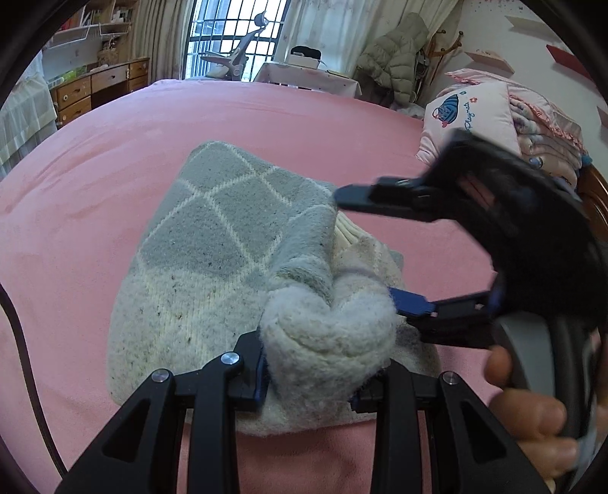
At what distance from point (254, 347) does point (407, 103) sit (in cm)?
201.1

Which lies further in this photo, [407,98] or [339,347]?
[407,98]

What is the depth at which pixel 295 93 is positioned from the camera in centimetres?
89.6

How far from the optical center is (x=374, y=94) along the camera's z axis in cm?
162.0

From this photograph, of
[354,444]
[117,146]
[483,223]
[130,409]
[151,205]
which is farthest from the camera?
[117,146]

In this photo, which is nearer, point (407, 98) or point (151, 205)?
point (151, 205)

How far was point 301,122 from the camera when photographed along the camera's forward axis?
566 millimetres

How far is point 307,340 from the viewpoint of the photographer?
0.224 ft

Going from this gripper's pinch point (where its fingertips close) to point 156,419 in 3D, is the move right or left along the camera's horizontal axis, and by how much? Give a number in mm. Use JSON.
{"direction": "left", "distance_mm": 42}

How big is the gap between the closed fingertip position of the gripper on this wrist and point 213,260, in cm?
6.7

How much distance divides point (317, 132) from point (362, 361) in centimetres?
59.3

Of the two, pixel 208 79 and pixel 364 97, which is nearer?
pixel 208 79

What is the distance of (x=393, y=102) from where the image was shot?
1509 mm

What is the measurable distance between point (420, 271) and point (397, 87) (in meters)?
1.772

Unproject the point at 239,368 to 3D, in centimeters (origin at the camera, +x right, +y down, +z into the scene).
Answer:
(-2.2, 3.9, 7.5)

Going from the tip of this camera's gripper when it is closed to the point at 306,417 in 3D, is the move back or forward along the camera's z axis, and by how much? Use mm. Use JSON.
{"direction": "back", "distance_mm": 55}

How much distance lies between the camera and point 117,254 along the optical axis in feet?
0.612

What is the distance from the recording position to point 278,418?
2.98 inches

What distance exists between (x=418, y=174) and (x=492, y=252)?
540 mm

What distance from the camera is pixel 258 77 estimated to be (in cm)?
117.3

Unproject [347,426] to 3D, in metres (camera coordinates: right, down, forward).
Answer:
(0.034, 0.127, 0.142)

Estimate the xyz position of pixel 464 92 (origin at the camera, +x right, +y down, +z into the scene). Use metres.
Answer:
(0.543, -0.557, 0.490)

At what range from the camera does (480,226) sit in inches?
3.49

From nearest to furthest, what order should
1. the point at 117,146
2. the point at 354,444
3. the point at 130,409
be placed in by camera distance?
1. the point at 130,409
2. the point at 354,444
3. the point at 117,146

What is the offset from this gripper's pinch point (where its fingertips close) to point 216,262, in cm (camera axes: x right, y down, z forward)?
(-5.5, -3.2, 1.2)

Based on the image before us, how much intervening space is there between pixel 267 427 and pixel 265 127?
56.4 centimetres

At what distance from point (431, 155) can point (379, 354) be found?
2.573 feet
